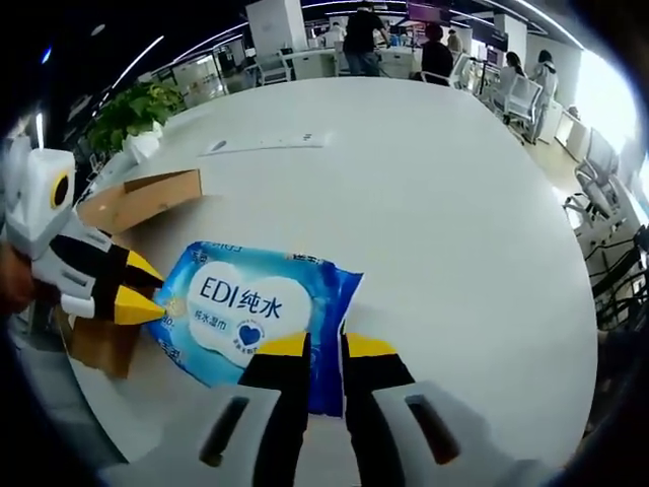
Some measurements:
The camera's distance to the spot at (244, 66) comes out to 365.2 centimeters.
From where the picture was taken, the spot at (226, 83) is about 390.5 centimeters away.
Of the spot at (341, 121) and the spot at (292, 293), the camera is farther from the spot at (341, 121).
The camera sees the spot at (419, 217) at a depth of 21.5 centimeters.
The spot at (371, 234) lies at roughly 21.0 centimeters from the camera.
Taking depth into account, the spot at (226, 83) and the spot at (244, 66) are 65.2 centimeters apart.
